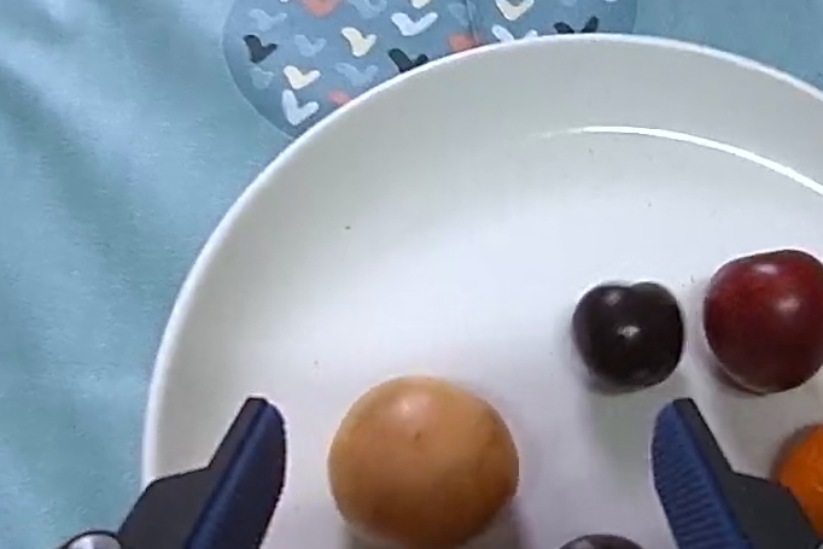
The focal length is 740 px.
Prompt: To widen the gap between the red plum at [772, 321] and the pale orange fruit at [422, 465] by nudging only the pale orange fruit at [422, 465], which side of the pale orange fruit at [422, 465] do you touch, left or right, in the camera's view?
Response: right

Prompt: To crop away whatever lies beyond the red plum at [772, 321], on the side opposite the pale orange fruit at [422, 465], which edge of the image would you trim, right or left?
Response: right

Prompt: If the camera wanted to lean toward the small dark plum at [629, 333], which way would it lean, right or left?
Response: right

